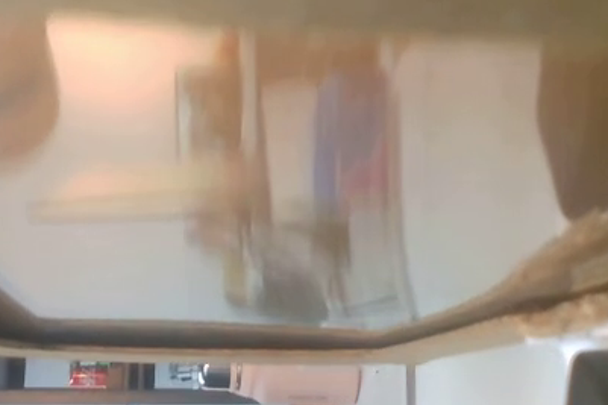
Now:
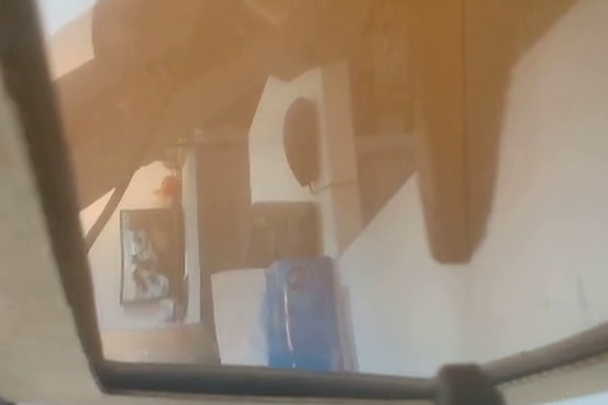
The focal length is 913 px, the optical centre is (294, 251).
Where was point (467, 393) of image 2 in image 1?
on the gripper
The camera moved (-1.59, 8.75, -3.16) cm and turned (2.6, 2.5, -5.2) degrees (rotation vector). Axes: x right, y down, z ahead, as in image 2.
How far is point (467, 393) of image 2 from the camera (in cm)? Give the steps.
Match in image 1: it moves with the camera, so can't triangulate
Estimated depth: about 10.4 cm
